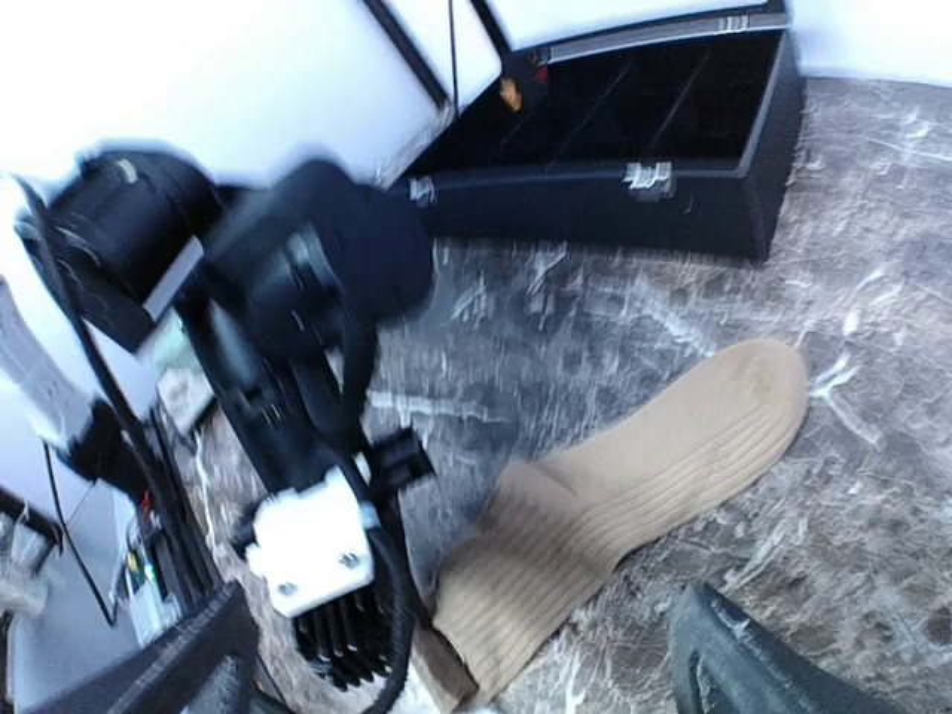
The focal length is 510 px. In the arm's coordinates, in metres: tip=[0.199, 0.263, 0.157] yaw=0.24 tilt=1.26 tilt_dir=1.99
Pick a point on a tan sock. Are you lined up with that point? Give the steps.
Tan sock: at (567, 513)
Going straight down, the gripper lands at: (630, 681)
Offset right in the image ≈ -0.022 m
Offset up in the image ≈ 0.095 m
Image right, in the arm's axes = (cos(yaw), sin(yaw)) = (cos(0.24), sin(0.24)) = (0.971, 0.238)
Image up, in the arm's axes = (-sin(yaw), cos(yaw)) = (-0.238, 0.971)
Move = offset right × image right + offset up × image up = -0.022 × (0.971, 0.238) + 0.095 × (-0.238, 0.971) = (-0.044, 0.087) m
Target = tip + move = (0.199, 0.263) + (-0.044, 0.087) = (0.155, 0.350) m
Distance to move = √((-0.044)² + 0.087²) = 0.097 m
Lined up (within 0.02 m)? 0.097 ≥ 0.02, so no
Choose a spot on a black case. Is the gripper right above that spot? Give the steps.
Black case: at (656, 142)
Going straight down, the gripper lands at: (630, 681)
Offset right in the image ≈ 0.114 m
Offset up in the image ≈ 0.338 m
Image right, in the arm's axes = (cos(yaw), sin(yaw)) = (cos(0.24), sin(0.24)) = (0.971, 0.238)
Image up, in the arm's axes = (-sin(yaw), cos(yaw)) = (-0.238, 0.971)
Move = offset right × image right + offset up × image up = 0.114 × (0.971, 0.238) + 0.338 × (-0.238, 0.971) = (0.030, 0.355) m
Target = tip + move = (0.199, 0.263) + (0.030, 0.355) = (0.229, 0.618) m
Distance to move = √(0.030² + 0.355²) = 0.356 m
Lined up (within 0.02 m)? 0.356 ≥ 0.02, so no
